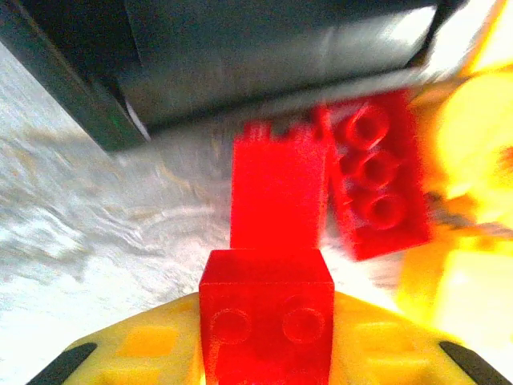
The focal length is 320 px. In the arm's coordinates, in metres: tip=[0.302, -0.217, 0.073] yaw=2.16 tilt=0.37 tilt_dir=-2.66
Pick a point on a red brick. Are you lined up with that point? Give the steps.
Red brick: at (266, 317)
Going straight down, the gripper lands at: (264, 311)
Gap right in the picture: about -0.001 m
Gap up in the picture: about 0.007 m
Picture right, in the arm's axes = (cos(yaw), sin(yaw)) = (cos(2.16), sin(2.16)) = (-0.556, 0.831)
Picture up, in the arm's axes = (-sin(yaw), cos(yaw)) = (-0.831, -0.556)
Move = gap right * picture right + gap up * picture up = -0.001 * (-0.556, 0.831) + 0.007 * (-0.831, -0.556) = (-0.005, -0.005) m
Target = tip + move = (0.302, -0.217) + (-0.005, -0.005) = (0.297, -0.222) m
Distance to move = sqrt((-0.005)^2 + (-0.005)^2) = 0.007 m
Lined up (within 0.02 m)? 0.007 < 0.02, so yes
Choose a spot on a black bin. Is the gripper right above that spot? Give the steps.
Black bin: at (264, 55)
Going straight down, the gripper lands at: (264, 311)
Gap right in the picture: about 0.000 m
Gap up in the picture: about 0.073 m
Picture right, in the arm's axes = (cos(yaw), sin(yaw)) = (cos(2.16), sin(2.16)) = (-0.556, 0.831)
Picture up, in the arm's axes = (-sin(yaw), cos(yaw)) = (-0.831, -0.556)
Move = gap right * picture right + gap up * picture up = 0.000 * (-0.556, 0.831) + 0.073 * (-0.831, -0.556) = (-0.061, -0.041) m
Target = tip + move = (0.302, -0.217) + (-0.061, -0.041) = (0.241, -0.258) m
Distance to move = sqrt((-0.061)^2 + (-0.041)^2) = 0.073 m
Lined up (within 0.02 m)? 0.073 >= 0.02, so no
